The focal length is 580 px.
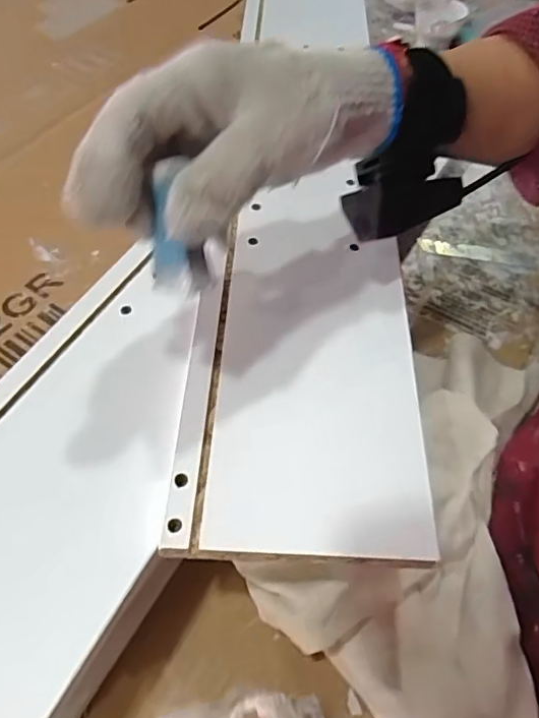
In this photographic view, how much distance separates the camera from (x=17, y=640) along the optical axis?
24.5cm

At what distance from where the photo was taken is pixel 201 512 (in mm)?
266

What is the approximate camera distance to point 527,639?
0.293m

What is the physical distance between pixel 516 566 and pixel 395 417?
10.2 cm

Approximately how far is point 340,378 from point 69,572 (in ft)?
0.502

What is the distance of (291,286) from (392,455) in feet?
0.370

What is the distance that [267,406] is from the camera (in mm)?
294

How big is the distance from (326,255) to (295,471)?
13.8 centimetres

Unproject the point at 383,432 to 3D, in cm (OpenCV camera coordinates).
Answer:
(5.7, 3.5, 29.0)

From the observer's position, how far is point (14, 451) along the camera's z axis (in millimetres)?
284

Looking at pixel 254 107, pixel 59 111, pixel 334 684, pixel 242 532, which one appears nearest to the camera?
pixel 254 107

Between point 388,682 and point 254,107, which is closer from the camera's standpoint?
point 254,107

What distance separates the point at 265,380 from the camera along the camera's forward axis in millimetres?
301

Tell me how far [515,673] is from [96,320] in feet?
0.907

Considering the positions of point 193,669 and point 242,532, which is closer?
point 242,532

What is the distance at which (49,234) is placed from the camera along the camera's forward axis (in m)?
0.473

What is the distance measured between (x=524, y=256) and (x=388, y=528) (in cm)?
32.6

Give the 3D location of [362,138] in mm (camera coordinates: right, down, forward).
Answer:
(44, -106, 263)

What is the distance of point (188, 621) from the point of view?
330mm

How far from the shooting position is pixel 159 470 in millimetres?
288

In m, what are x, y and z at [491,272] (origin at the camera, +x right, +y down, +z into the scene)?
(0.188, -0.075, 0.476)

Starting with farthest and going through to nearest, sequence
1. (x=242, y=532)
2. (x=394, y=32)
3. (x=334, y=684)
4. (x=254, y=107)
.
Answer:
(x=394, y=32), (x=334, y=684), (x=242, y=532), (x=254, y=107)

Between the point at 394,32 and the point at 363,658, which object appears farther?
the point at 394,32
